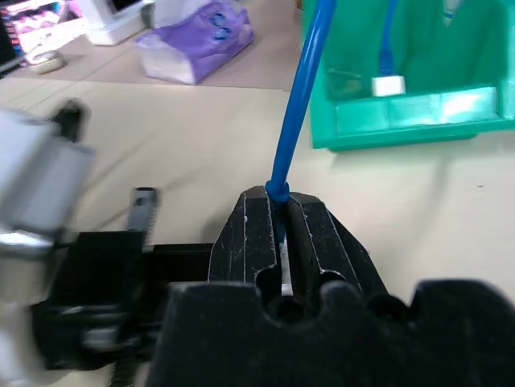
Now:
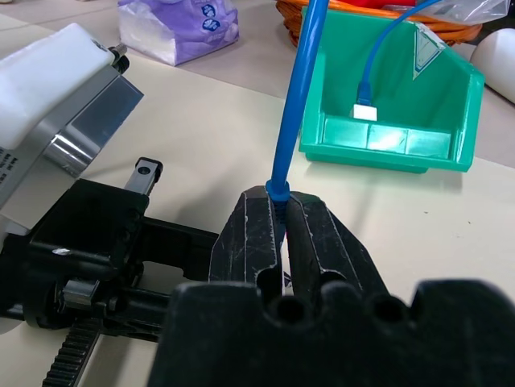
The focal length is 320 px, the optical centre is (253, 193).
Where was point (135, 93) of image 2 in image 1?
[87, 153]
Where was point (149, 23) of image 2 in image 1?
[163, 52]
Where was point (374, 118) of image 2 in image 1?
[399, 90]
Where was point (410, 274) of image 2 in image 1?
[463, 266]
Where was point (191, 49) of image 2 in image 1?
[207, 64]
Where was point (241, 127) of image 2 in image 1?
[261, 132]
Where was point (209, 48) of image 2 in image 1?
[225, 57]
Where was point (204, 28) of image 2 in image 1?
[216, 39]
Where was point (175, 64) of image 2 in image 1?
[194, 83]
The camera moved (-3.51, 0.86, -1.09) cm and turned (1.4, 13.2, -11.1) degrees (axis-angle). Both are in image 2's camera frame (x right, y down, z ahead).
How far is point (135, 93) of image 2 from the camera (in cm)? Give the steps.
In image 1: (87, 153)
Lens distortion: small
Corrected for the turn = (87, 153) rotated by (-1.4, -13.2, 11.1) degrees = (-7, 111)
Parallax in x = -7 - 135 = -142 px
Pixels from centre = -7 - 253 = -260 px
Depth = (focal length * move right - pixels from centre * move ahead) / parallax = (320 * (-3.51) - (-260) * (-1.09)) / (-142) = (-1123.2 - 283.4) / (-142) = -1406.6 / (-142) = 9.9 cm
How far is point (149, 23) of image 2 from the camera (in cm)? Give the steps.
In image 1: (163, 52)
Lens distortion: small
Corrected for the turn = (163, 52) rotated by (-1.4, -13.2, 11.1) degrees = (110, 26)
Parallax in x = 110 - 149 = -39 px
Pixels from centre = 110 - 253 = -143 px
Depth = (focal length * move right - pixels from centre * move ahead) / parallax = (320 * (-3.51) - (-143) * (-1.09)) / (-39) = (-1123.2 - 155.87) / (-39) = -1279.07 / (-39) = 32.8 cm
